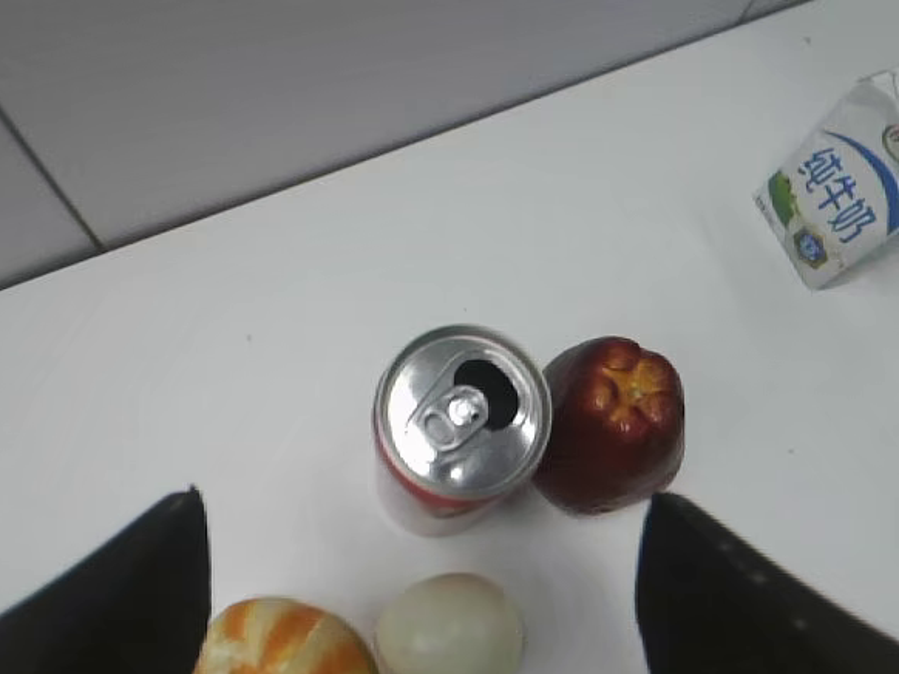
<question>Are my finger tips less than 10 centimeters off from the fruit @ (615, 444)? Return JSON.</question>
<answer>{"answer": false}</answer>
